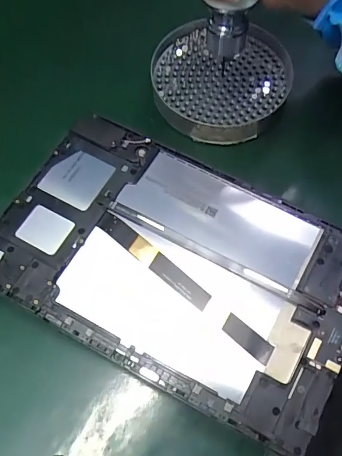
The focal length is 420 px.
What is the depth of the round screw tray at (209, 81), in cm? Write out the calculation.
Edges: (150, 80), (293, 80)
True span ≈ 11.8 cm
Apparent span = 293 - 150 = 143 px
Depth = focal length × true span / apparent span = 420 × 11.8 / 143 = 34.7 cm
